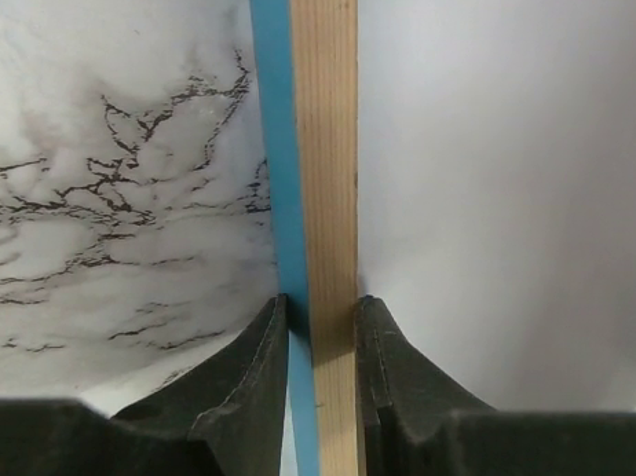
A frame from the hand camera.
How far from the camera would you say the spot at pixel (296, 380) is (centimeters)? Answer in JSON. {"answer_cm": 15.9}
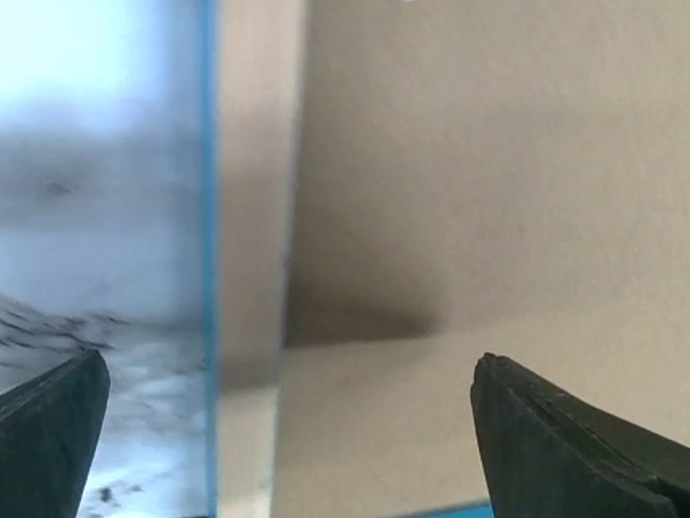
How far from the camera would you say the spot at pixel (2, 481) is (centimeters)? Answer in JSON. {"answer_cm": 9.5}
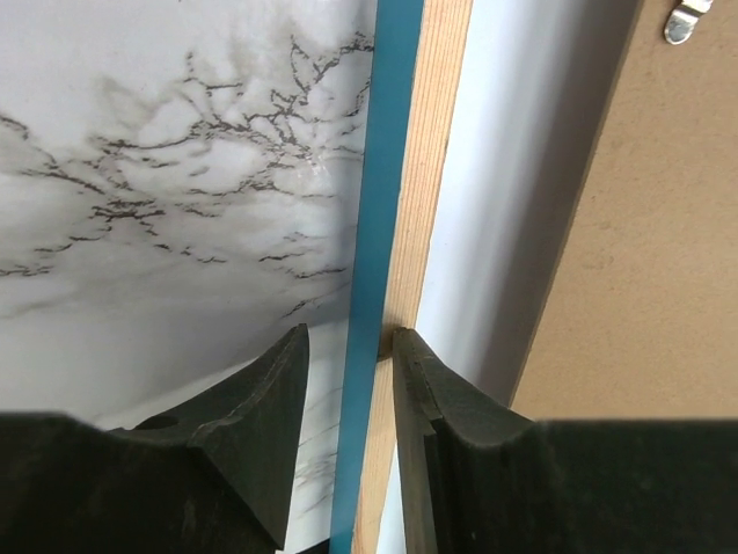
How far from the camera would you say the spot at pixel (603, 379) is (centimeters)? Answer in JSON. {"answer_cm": 21.0}
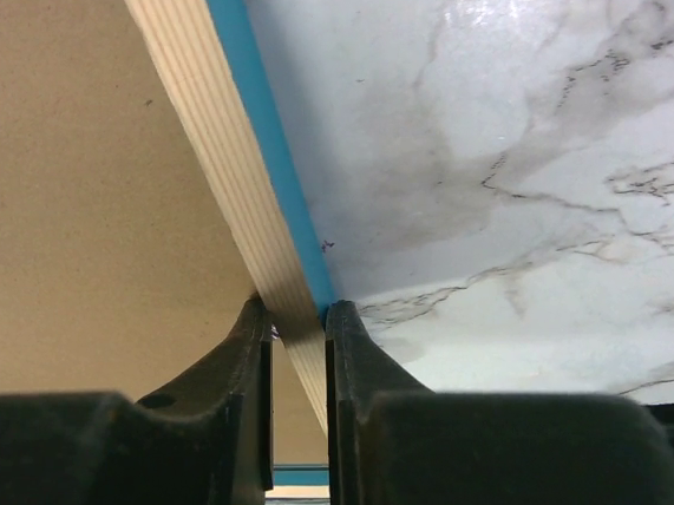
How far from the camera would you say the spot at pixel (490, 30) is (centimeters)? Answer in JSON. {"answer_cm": 9.8}
